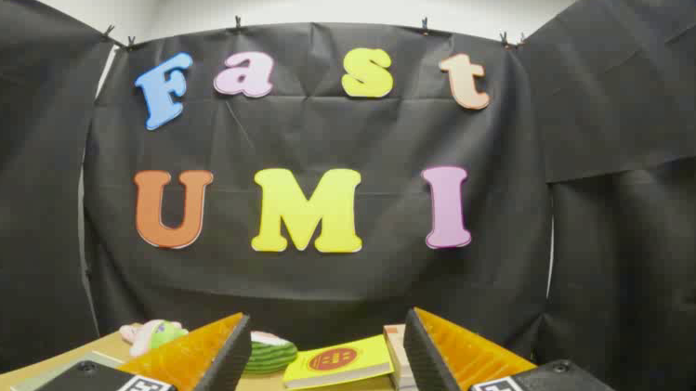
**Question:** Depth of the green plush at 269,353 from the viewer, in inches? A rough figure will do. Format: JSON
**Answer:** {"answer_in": 24}

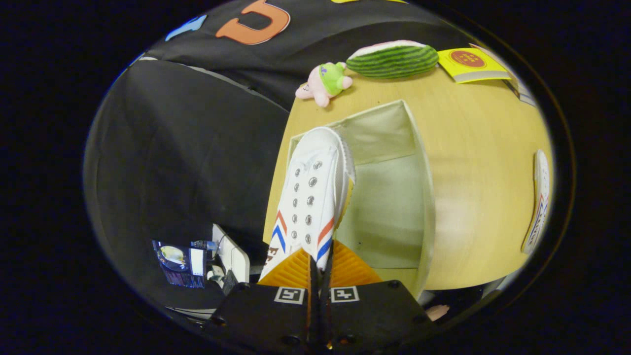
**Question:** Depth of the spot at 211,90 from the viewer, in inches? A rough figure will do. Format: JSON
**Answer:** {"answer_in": 22}

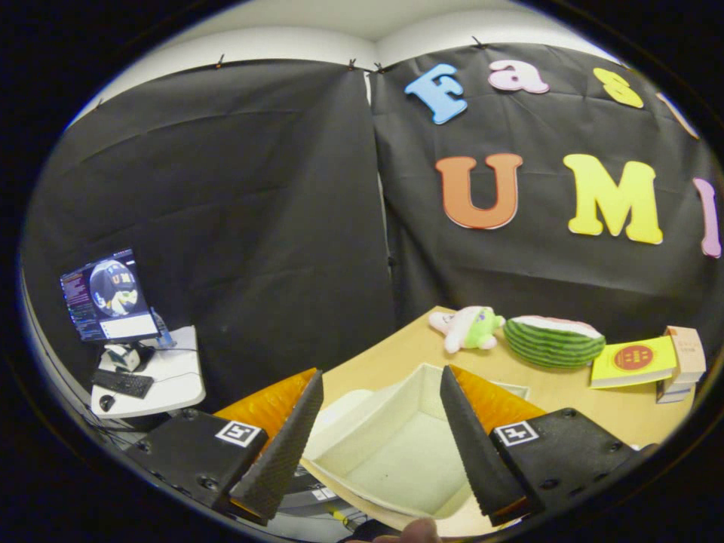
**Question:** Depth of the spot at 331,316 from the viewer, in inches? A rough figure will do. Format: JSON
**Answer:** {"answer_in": 41}

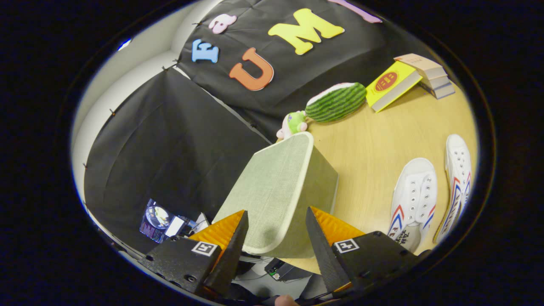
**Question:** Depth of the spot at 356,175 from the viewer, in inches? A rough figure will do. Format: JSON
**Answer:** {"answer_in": 12}

